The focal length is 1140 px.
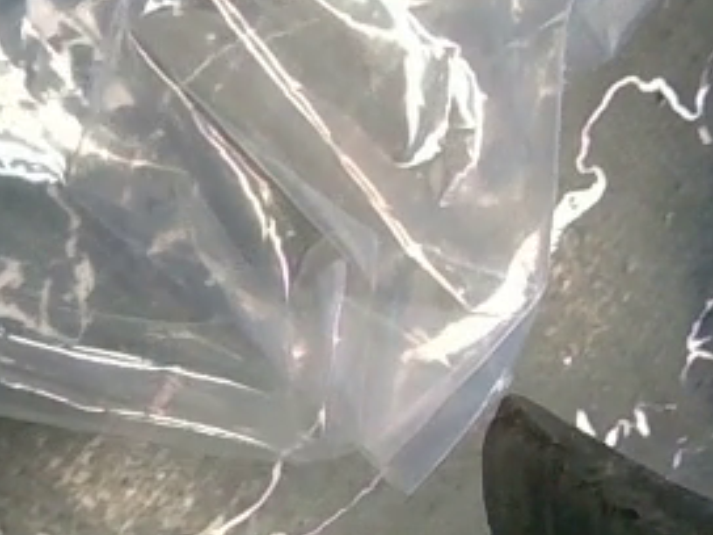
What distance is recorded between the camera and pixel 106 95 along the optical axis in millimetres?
194

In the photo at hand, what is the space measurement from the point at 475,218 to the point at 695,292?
4.7cm

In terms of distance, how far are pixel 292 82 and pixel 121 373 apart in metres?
0.061

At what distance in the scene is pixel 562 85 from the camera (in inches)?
8.39

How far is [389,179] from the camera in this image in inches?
8.22

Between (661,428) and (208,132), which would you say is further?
(661,428)

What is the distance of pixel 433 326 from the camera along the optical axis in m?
0.216

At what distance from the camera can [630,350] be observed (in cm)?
22.7

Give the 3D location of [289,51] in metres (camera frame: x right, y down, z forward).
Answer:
(-0.012, -0.038, 0.200)

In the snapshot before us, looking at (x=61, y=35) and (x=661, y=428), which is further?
(x=661, y=428)

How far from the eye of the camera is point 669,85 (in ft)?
0.715

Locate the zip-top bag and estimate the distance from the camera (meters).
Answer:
(22, 38), 0.188 meters

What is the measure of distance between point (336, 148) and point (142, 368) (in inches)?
2.09

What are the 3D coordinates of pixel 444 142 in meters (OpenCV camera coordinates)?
(0.015, -0.022, 0.210)

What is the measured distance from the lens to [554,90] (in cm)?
21.3

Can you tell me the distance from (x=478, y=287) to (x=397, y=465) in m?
0.037

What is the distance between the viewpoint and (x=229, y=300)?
0.206m

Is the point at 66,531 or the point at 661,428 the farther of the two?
the point at 661,428
